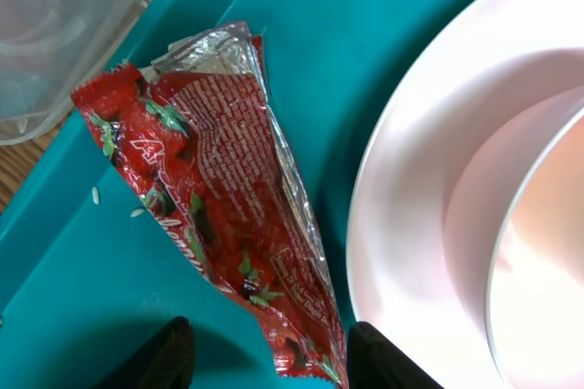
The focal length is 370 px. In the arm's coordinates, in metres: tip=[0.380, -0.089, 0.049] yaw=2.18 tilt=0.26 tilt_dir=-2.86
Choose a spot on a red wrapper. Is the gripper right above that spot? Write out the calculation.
Red wrapper: pixel (186, 131)
Spot straight below the gripper: (263, 299)
Error right in the picture ≈ -0.021 m
Error up in the picture ≈ 0.051 m
Picture right, in the arm's axes = (cos(yaw), sin(yaw)) = (cos(2.18), sin(2.18)) = (-0.572, 0.820)
Picture up, in the arm's axes = (-sin(yaw), cos(yaw)) = (-0.820, -0.572)
Move = error right * picture right + error up * picture up = -0.021 * (-0.572, 0.820) + 0.051 * (-0.820, -0.572) = (-0.030, -0.046) m
New position = tip + move = (0.380, -0.089) + (-0.030, -0.046) = (0.350, -0.135) m
Distance to move = sqrt((-0.030)^2 + (-0.046)^2) = 0.055 m
Lined up (within 0.02 m)? 0.055 >= 0.02, so no
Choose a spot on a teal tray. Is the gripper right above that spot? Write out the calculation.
Teal tray: pixel (84, 277)
Spot straight below the gripper: (263, 299)
Error right in the picture ≈ -0.067 m
Error up in the picture ≈ -0.006 m (measured in the arm's xy plane; from this camera angle, the point appears above the landing spot)
Picture right, in the arm's axes = (cos(yaw), sin(yaw)) = (cos(2.18), sin(2.18)) = (-0.572, 0.820)
Picture up, in the arm's axes = (-sin(yaw), cos(yaw)) = (-0.820, -0.572)
Move = error right * picture right + error up * picture up = -0.067 * (-0.572, 0.820) + (-0.006) * (-0.820, -0.572) = (0.043, -0.052) m
New position = tip + move = (0.380, -0.089) + (0.043, -0.052) = (0.423, -0.141) m
Distance to move = sqrt(0.043^2 + (-0.052)^2) = 0.067 m
Lined up (within 0.02 m)? 0.067 >= 0.02, so no
